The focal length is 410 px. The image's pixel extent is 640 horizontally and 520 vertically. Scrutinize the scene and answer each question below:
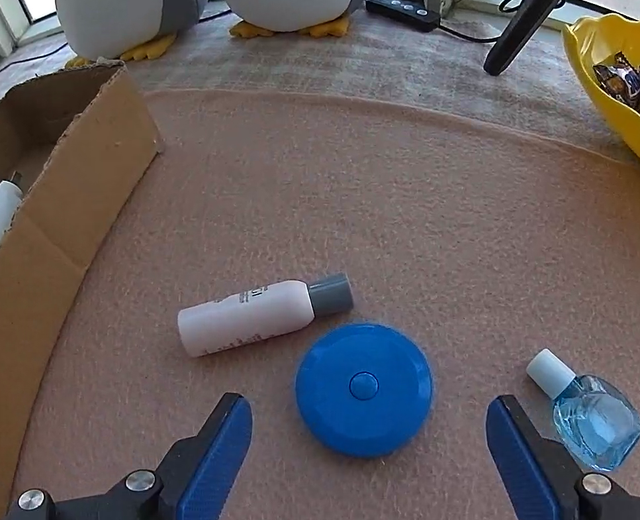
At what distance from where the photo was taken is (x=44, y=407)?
0.163 metres

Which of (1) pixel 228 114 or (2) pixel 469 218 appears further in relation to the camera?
(1) pixel 228 114

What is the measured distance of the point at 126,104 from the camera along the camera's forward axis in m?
0.196

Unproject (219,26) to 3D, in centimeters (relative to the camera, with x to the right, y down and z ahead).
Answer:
(-10.3, -22.7, 34.2)

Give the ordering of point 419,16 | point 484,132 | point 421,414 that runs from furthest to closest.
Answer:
point 419,16 → point 484,132 → point 421,414

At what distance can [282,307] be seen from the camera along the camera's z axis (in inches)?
6.14

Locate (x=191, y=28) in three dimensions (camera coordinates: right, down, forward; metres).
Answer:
(-0.135, -0.234, 0.352)

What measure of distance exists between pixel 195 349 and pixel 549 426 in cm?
14.3

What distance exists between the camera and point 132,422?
15.5cm

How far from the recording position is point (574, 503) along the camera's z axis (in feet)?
0.186

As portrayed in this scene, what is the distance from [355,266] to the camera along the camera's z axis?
180 mm

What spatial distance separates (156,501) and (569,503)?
82 mm

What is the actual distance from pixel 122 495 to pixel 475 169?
0.673ft

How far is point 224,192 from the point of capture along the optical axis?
21.4 cm

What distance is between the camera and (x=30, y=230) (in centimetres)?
15.0

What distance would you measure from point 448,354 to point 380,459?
0.049 meters

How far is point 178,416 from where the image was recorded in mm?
154

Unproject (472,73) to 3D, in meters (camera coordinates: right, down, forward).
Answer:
(0.102, -0.132, 0.249)

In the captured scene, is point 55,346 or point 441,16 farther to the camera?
point 441,16

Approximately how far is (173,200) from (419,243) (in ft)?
0.442

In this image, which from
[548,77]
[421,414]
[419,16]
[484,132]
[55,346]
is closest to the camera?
[421,414]

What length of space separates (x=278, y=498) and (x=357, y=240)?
11.6 cm

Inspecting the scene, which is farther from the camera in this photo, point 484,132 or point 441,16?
point 441,16
